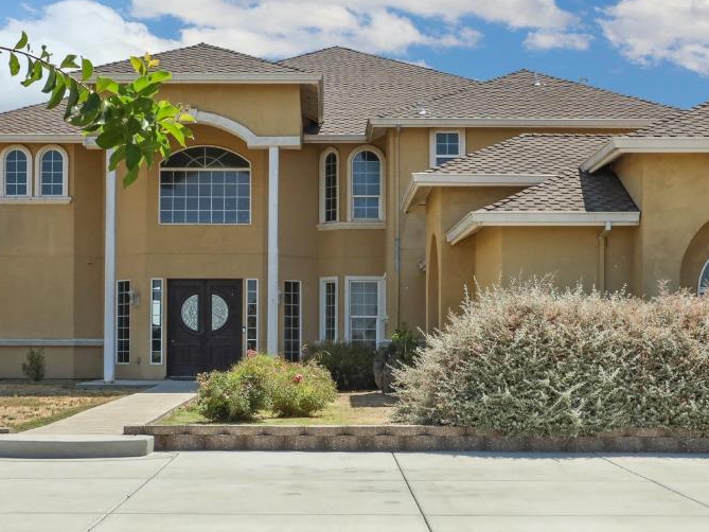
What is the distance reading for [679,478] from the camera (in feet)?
38.4

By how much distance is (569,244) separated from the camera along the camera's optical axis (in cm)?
2023

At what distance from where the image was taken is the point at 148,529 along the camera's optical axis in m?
8.40

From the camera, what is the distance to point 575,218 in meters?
19.7

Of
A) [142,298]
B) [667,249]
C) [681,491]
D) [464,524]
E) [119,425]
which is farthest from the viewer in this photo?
[142,298]

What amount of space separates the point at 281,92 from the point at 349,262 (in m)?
4.38

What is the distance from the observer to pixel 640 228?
65.0 feet

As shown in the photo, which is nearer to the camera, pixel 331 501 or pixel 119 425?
pixel 331 501

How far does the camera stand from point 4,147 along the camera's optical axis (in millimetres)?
28007

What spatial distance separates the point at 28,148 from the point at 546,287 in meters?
14.6

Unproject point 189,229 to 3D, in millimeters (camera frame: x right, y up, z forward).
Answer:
(-3977, 871, 26828)

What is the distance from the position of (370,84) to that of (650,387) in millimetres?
18411

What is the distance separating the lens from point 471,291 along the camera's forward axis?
22556 millimetres

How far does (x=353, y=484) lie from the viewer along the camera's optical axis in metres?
11.0

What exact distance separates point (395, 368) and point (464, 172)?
516 centimetres

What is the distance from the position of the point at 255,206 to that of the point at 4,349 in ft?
24.1

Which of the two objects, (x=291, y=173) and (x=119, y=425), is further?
(x=291, y=173)

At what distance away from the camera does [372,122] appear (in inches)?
1018

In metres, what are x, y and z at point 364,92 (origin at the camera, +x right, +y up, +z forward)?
(0.25, 4.70, 30.81)

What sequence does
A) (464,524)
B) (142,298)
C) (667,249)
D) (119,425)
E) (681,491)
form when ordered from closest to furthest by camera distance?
(464,524)
(681,491)
(119,425)
(667,249)
(142,298)

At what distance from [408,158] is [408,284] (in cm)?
302

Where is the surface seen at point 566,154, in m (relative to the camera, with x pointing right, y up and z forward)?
(4.42, 2.32, 23.67)

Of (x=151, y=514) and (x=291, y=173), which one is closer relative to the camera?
(x=151, y=514)
